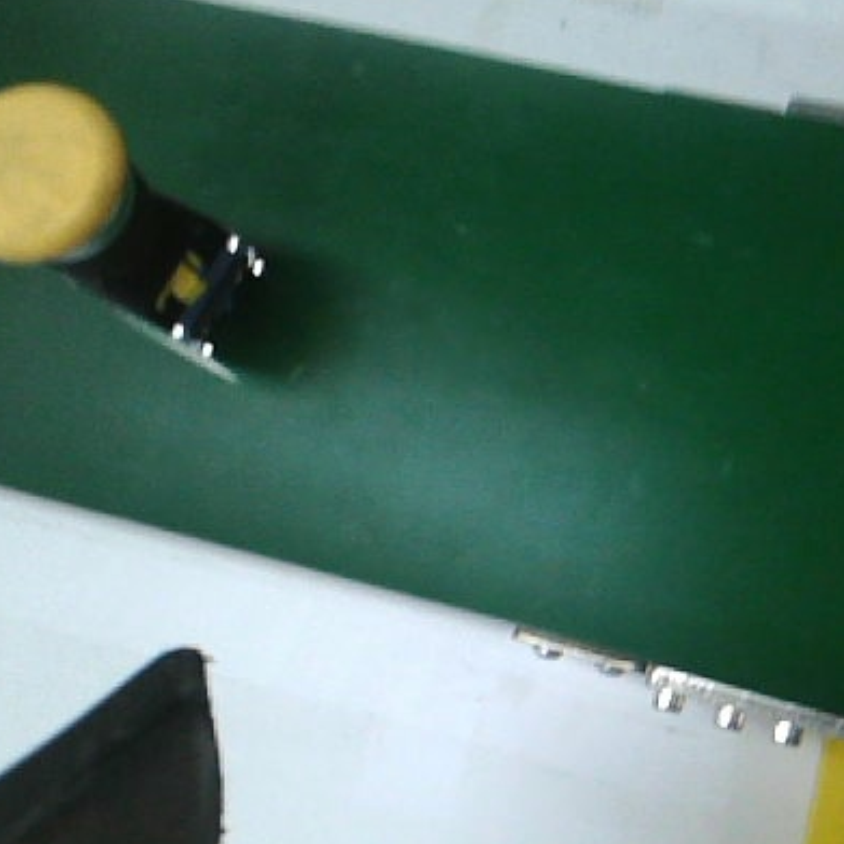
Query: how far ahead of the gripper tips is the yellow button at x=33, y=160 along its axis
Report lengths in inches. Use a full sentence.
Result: The remaining forward travel before the fingers are even with the yellow button at x=33, y=160 is 4.4 in.
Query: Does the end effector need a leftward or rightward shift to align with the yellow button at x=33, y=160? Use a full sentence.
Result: To grasp the yellow button at x=33, y=160, the jaws have to slide left.
